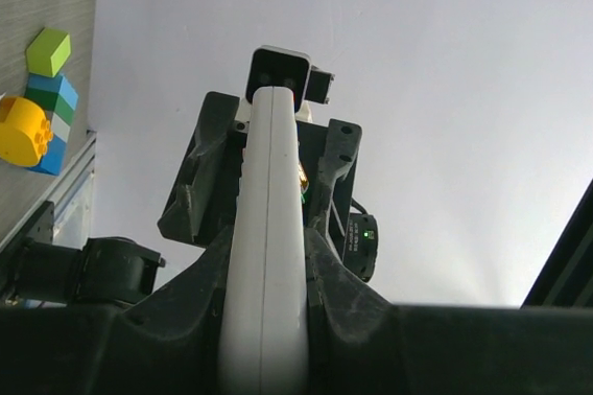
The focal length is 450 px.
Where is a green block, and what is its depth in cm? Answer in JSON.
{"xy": [51, 99], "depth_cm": 45.4}
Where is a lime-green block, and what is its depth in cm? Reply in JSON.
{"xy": [48, 52], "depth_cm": 44.3}
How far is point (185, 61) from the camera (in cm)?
70.8
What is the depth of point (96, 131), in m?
0.75
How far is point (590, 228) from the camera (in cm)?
216.1
